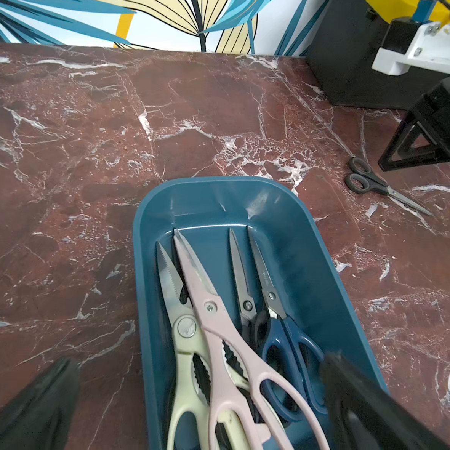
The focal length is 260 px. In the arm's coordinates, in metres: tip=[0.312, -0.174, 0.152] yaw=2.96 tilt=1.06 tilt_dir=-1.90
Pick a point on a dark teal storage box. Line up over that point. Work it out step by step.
Dark teal storage box: pixel (213, 204)
Spot straight below the gripper: (158, 380)
Error right in the picture: about 0.042 m
Error up in the picture: about 0.149 m
Picture right, in the arm's axes = (cos(yaw), sin(yaw)) = (cos(2.96), sin(2.96)) = (-0.984, 0.181)
Picture up, in the arm's axes = (-sin(yaw), cos(yaw)) = (-0.181, -0.984)
Move = error right * picture right + error up * picture up = 0.042 * (-0.984, 0.181) + 0.149 * (-0.181, -0.984) = (-0.068, -0.139) m
Target = tip + move = (0.312, -0.174) + (-0.068, -0.139) = (0.244, -0.313) m
Length of the move = sqrt((-0.068)^2 + (-0.139)^2) = 0.155 m
Lined up before moving (within 0.02 m)? 0.155 >= 0.02, so no
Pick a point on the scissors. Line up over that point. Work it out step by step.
Scissors: pixel (364, 180)
Spot straight below the gripper: (158, 380)
Error right in the picture: about 0.283 m
Error up in the picture: about 0.242 m
Picture right, in the arm's axes = (cos(yaw), sin(yaw)) = (cos(2.96), sin(2.96)) = (-0.984, 0.181)
Picture up, in the arm's axes = (-sin(yaw), cos(yaw)) = (-0.181, -0.984)
Move = error right * picture right + error up * picture up = 0.283 * (-0.984, 0.181) + 0.242 * (-0.181, -0.984) = (-0.322, -0.187) m
Target = tip + move = (0.312, -0.174) + (-0.322, -0.187) = (-0.010, -0.361) m
Length of the move = sqrt((-0.322)^2 + (-0.187)^2) = 0.372 m
Lined up before moving (within 0.02 m)? 0.372 >= 0.02, so no
